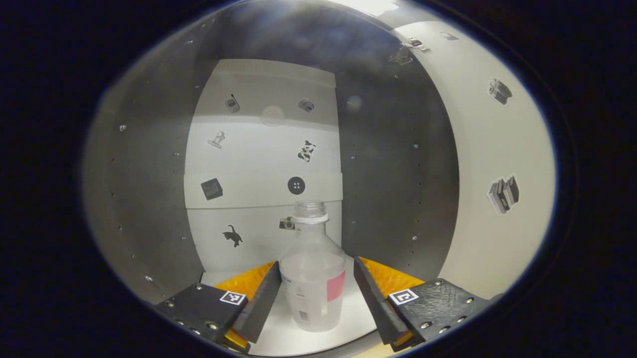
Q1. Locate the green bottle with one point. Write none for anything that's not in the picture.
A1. none

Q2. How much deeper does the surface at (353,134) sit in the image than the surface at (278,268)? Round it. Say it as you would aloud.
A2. twenty-two centimetres

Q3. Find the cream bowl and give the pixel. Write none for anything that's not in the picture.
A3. none

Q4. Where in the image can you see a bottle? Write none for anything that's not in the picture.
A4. (312,278)

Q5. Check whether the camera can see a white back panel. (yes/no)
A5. yes

